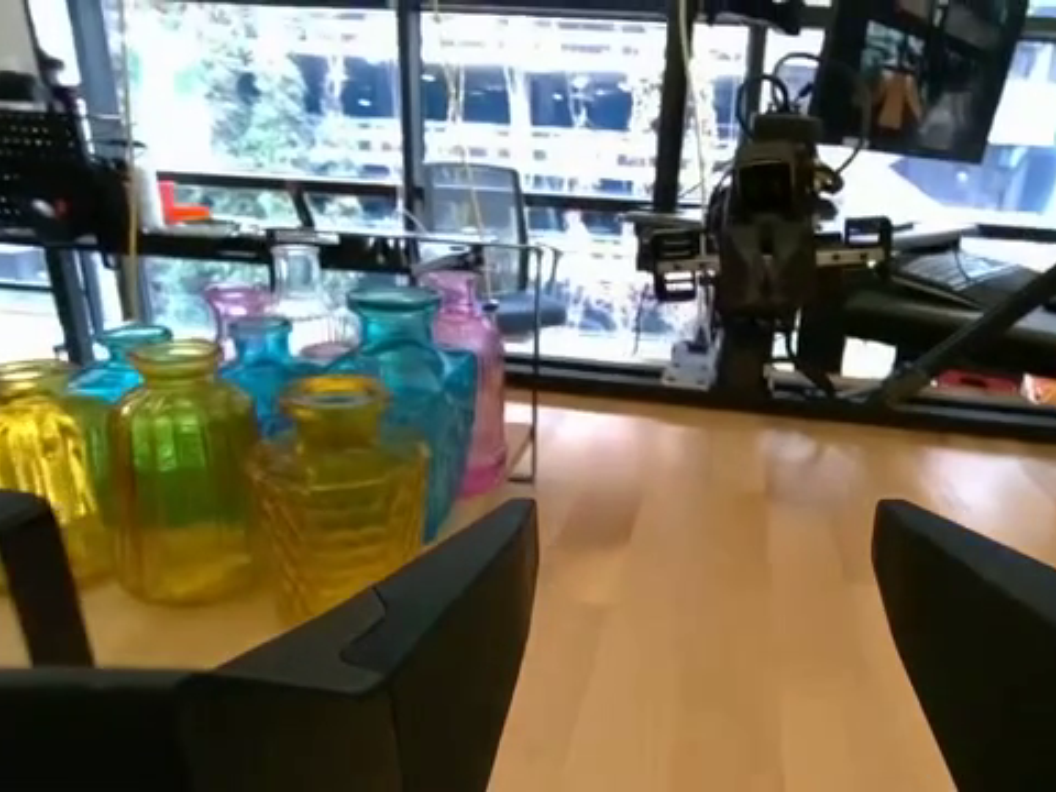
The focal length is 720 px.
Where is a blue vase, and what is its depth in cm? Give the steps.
Position in the image: (423, 372)
Opposite edges: (363, 291), (463, 472)
Size in pixels = √((463 − 363)² + (472 − 291)²) = 207 px
True size ≈ 11.0 cm
Distance from the camera = focal length × true size ÷ size in pixels = 720 × 11.0 ÷ 207 = 38.3 cm
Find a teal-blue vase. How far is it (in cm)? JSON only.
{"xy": [262, 372], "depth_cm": 35.4}
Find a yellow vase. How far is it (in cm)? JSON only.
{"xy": [335, 471], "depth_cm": 29.3}
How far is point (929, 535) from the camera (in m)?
0.091
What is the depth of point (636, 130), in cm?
306.0
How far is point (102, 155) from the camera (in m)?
1.907
